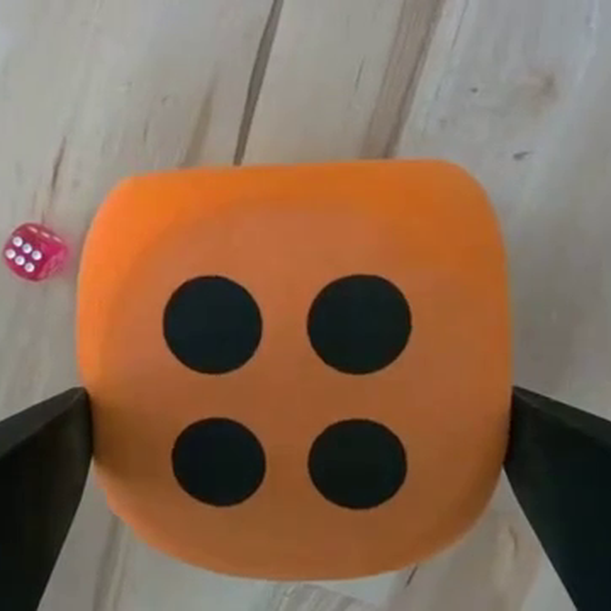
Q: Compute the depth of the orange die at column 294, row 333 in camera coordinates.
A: ~96 mm
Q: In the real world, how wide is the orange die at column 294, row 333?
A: ~77 mm
